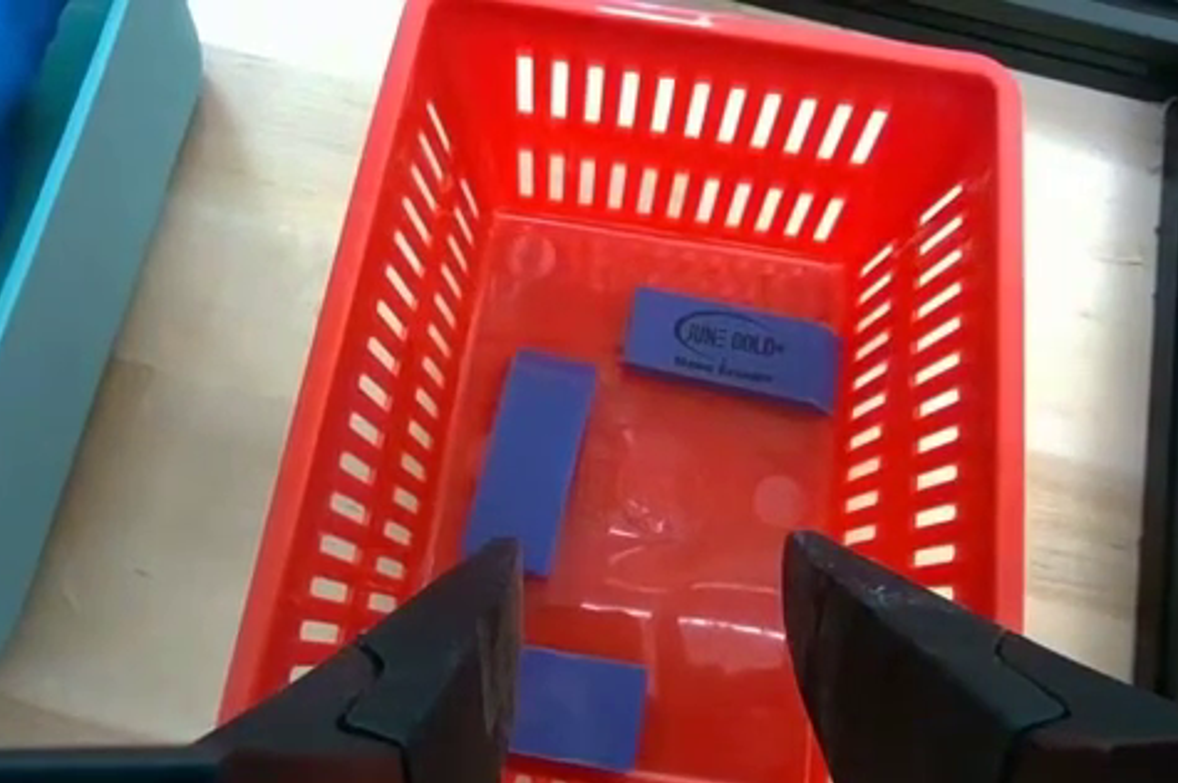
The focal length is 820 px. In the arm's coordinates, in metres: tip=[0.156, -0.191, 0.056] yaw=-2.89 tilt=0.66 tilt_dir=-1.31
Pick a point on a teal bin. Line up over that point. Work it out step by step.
Teal bin: at (3, 385)
Going straight down, the gripper lands at: (642, 625)
Offset right in the image ≈ -0.111 m
Offset up in the image ≈ 0.035 m
Image right, in the arm's axes = (cos(yaw), sin(yaw)) = (cos(-2.89), sin(-2.89)) = (-0.969, -0.249)
Image up, in the arm's axes = (-sin(yaw), cos(yaw)) = (0.249, -0.969)
Move = offset right · image right + offset up · image up = -0.111 · (-0.969, -0.249) + 0.035 · (0.249, -0.969) = (0.116, -0.006) m
New position = tip + move = (0.156, -0.191) + (0.116, -0.006) = (0.272, -0.197) m
Length of the move = √(0.116² + (-0.006)²) = 0.116 m
Lined up before the move (within 0.02 m)? 0.116 ≥ 0.02, so no
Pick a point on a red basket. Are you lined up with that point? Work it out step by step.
Red basket: at (626, 147)
Going straight down, the gripper lands at: (642, 625)
Offset right in the image ≈ -0.003 m
Offset up in the image ≈ 0.099 m
Image right, in the arm's axes = (cos(yaw), sin(yaw)) = (cos(-2.89), sin(-2.89)) = (-0.969, -0.249)
Image up, in the arm's axes = (-sin(yaw), cos(yaw)) = (0.249, -0.969)
Move = offset right · image right + offset up · image up = -0.003 · (-0.969, -0.249) + 0.099 · (0.249, -0.969) = (0.028, -0.095) m
New position = tip + move = (0.156, -0.191) + (0.028, -0.095) = (0.184, -0.286) m
Length of the move = √(0.028² + (-0.095)²) = 0.099 m
Lined up (within 0.02 m)? 0.099 ≥ 0.02, so no
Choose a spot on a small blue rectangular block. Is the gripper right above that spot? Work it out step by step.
Small blue rectangular block: at (581, 692)
Going straight down, the gripper lands at: (642, 625)
Offset right in the image ≈ -0.013 m
Offset up in the image ≈ -0.014 m
Image right, in the arm's axes = (cos(yaw), sin(yaw)) = (cos(-2.89), sin(-2.89)) = (-0.969, -0.249)
Image up, in the arm's axes = (-sin(yaw), cos(yaw)) = (0.249, -0.969)
Move = offset right · image right + offset up · image up = -0.013 · (-0.969, -0.249) + (-0.014) · (0.249, -0.969) = (0.009, 0.017) m
New position = tip + move = (0.156, -0.191) + (0.009, 0.017) = (0.165, -0.174) m
Length of the move = √(0.009² + 0.017²) = 0.019 m
Lined up (within 0.02 m)? 0.019 < 0.02, so yes
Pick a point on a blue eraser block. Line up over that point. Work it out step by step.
Blue eraser block: at (762, 355)
Going straight down, the gripper lands at: (642, 625)
Offset right in the image ≈ 0.028 m
Offset up in the image ≈ 0.060 m
Image right, in the arm's axes = (cos(yaw), sin(yaw)) = (cos(-2.89), sin(-2.89)) = (-0.969, -0.249)
Image up, in the arm's axes = (-sin(yaw), cos(yaw)) = (0.249, -0.969)
Move = offset right · image right + offset up · image up = 0.028 · (-0.969, -0.249) + 0.060 · (0.249, -0.969) = (-0.012, -0.065) m
New position = tip + move = (0.156, -0.191) + (-0.012, -0.065) = (0.144, -0.256) m
Length of the move = √((-0.012)² + (-0.065)²) = 0.066 m
Lined up before the move (within 0.02 m)? 0.066 ≥ 0.02, so no
